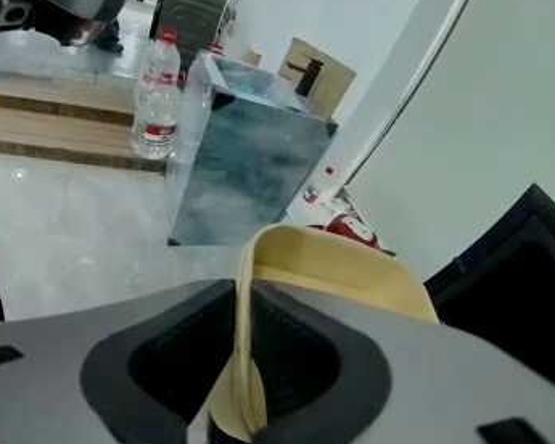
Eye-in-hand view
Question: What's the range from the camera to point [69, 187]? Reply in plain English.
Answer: That's 38.4 inches.

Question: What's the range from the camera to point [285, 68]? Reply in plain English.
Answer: That's 44.3 inches.

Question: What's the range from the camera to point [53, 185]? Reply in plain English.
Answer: That's 36.6 inches.

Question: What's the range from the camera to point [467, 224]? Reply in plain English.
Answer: That's 30.5 inches.

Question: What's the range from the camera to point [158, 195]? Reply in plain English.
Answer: That's 48.9 inches.

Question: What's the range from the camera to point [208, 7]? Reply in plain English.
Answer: That's 50.9 inches.

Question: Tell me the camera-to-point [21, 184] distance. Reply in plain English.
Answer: Its depth is about 32.5 inches.

